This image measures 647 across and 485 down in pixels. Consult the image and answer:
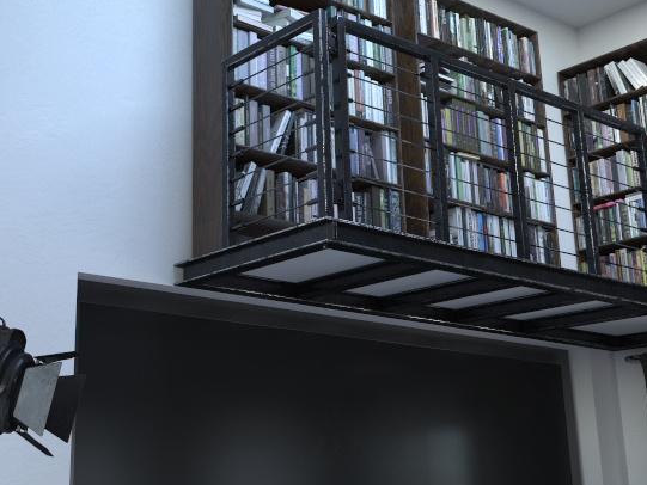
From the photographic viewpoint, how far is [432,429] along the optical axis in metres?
5.51

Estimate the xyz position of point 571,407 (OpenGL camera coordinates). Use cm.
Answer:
(141, -94, -633)

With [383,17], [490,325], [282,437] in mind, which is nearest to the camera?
[282,437]

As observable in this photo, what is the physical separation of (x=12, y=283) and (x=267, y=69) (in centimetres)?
152

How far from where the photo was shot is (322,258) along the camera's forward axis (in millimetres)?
4363

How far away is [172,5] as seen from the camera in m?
4.74

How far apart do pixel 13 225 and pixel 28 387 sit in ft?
3.80

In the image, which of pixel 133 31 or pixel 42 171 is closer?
pixel 42 171

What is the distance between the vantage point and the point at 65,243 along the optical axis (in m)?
4.12

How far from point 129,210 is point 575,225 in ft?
10.3

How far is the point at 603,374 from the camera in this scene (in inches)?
253

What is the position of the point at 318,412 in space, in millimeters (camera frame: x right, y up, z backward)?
(-26, -791, -5012)

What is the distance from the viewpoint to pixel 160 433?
4395 mm

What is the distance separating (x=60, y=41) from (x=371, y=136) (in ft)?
5.32

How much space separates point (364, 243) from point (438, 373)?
6.15ft

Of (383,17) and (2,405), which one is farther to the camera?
(383,17)

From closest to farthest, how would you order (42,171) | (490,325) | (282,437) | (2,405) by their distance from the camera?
(2,405), (42,171), (282,437), (490,325)

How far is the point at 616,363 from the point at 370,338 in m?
1.92

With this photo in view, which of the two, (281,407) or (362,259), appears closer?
(362,259)

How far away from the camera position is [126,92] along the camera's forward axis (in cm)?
447

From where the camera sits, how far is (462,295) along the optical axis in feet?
15.9

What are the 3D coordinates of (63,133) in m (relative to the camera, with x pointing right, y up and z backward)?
(-1.05, 0.44, -4.21)

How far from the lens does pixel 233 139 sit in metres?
4.36
